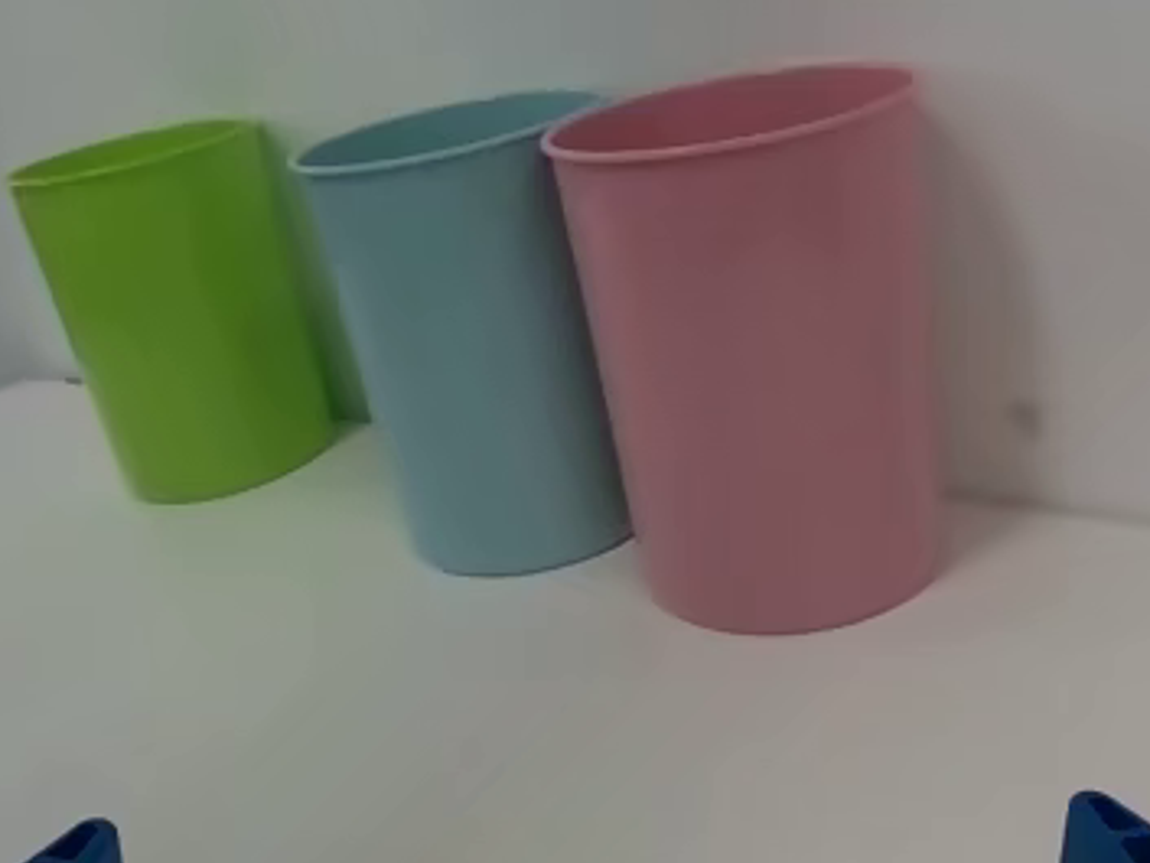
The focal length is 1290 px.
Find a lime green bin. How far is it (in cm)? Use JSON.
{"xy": [184, 294], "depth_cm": 76.3}
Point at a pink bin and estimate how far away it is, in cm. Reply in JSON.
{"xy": [760, 317], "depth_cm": 48.5}
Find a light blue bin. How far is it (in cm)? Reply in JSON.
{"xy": [454, 281], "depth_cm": 57.2}
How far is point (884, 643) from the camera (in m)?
0.54
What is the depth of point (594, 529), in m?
0.66
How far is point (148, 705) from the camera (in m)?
0.62
